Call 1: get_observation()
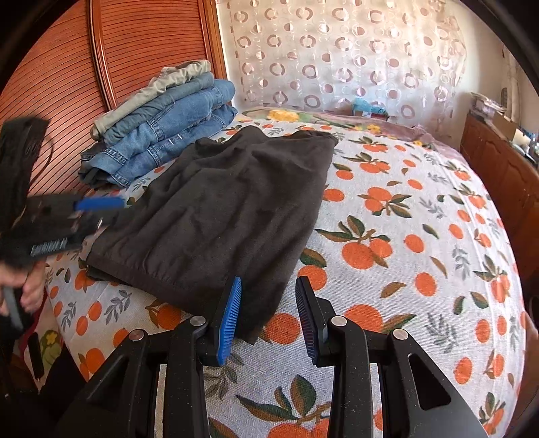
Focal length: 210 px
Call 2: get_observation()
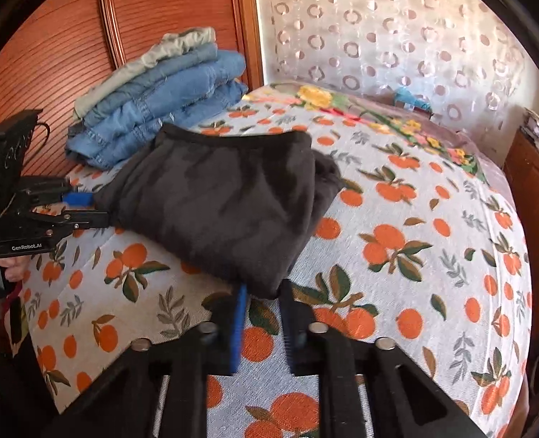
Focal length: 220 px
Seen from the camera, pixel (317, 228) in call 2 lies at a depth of 0.165 meters.
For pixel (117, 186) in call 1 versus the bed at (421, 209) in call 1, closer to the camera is the bed at (421, 209) in call 1.
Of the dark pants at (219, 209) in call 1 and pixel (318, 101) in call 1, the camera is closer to the dark pants at (219, 209) in call 1.
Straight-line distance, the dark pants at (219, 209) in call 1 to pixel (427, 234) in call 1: 0.197 meters.
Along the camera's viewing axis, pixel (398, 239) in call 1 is 0.156 meters out.
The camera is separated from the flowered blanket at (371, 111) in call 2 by 0.937 meters.
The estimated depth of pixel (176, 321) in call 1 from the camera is 0.125 meters.
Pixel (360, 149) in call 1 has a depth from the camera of 0.268 meters.
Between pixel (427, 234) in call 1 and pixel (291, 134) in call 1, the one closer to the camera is pixel (427, 234) in call 1.
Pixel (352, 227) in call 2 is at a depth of 0.164 meters.
